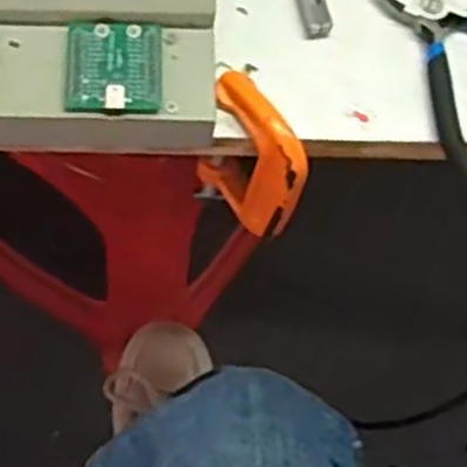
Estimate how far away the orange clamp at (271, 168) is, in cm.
41.4
